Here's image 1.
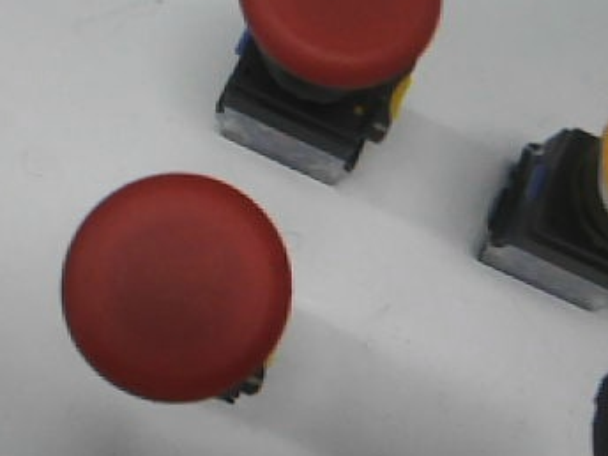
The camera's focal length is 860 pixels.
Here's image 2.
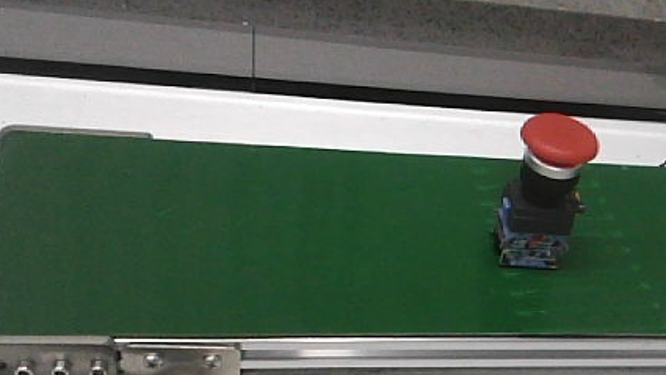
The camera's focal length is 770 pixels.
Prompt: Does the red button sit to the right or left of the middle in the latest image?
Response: Right.

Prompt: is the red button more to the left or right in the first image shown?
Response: Left.

